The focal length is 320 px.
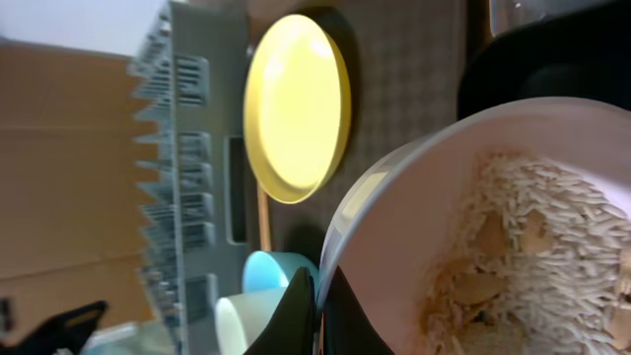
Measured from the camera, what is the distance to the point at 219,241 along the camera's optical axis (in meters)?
0.430

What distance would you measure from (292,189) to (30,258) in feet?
2.780

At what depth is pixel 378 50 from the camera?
9.49 inches

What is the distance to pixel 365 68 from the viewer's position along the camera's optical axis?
25.3 centimetres

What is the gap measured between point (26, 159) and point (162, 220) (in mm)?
393

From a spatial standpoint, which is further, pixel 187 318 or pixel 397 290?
pixel 187 318

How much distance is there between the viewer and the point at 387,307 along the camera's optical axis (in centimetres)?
12.4

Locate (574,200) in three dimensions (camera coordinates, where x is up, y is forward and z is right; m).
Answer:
(-0.009, 0.117, 0.097)

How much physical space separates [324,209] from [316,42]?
15.2cm

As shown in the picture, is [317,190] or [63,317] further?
[63,317]

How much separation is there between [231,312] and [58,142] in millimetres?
803

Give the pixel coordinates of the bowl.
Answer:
[424,217]

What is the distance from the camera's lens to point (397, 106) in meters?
0.230

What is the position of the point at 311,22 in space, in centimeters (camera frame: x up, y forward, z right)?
(13.0, 27.0, -0.1)

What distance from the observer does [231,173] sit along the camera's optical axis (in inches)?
17.01

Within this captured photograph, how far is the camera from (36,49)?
0.785 metres

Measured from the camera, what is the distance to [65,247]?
83.3 cm

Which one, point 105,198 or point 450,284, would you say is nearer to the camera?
point 450,284
